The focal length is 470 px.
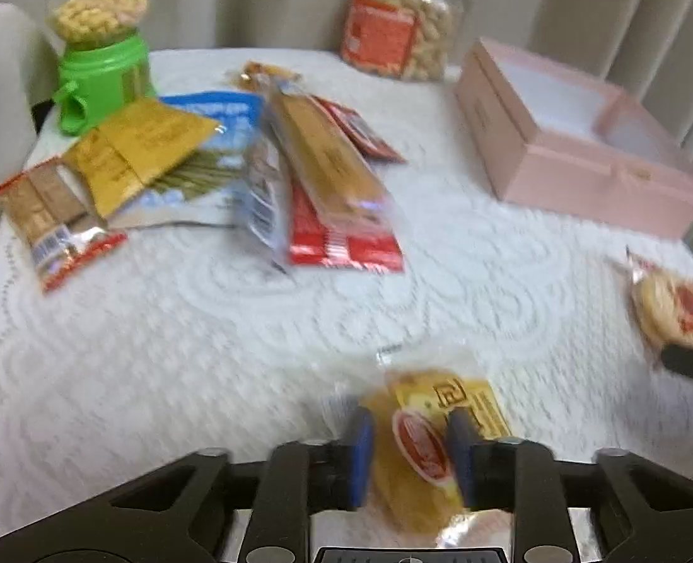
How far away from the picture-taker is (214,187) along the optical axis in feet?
0.88

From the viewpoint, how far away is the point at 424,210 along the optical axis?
0.32m

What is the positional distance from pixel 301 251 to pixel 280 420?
0.320ft

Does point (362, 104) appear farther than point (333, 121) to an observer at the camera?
Yes

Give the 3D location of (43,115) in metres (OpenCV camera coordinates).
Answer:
(-0.266, -0.144, 0.324)

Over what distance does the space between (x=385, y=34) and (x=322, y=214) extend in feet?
0.91

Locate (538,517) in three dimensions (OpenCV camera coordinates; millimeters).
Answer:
(30, 39, 65)

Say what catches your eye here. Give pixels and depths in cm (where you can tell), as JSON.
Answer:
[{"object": "white lace tablecloth", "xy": [186, 345]}, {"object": "green candy dispenser", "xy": [98, 36], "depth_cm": 26.4}, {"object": "peanut jar", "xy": [404, 14], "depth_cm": 40.8}, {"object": "yellow wrapped cake", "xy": [425, 452]}]

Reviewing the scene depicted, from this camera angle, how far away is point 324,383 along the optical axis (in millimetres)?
215

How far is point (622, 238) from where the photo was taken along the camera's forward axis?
1.154 ft

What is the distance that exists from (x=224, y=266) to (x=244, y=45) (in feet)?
1.16

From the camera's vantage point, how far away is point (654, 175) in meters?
0.31

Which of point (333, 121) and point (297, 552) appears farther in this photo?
point (333, 121)

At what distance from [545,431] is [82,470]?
0.22 metres

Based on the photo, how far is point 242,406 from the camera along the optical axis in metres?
0.20

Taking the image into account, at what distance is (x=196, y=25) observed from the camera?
435 millimetres

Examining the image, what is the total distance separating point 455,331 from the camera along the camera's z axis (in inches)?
9.88

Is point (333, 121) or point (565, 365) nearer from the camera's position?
point (565, 365)
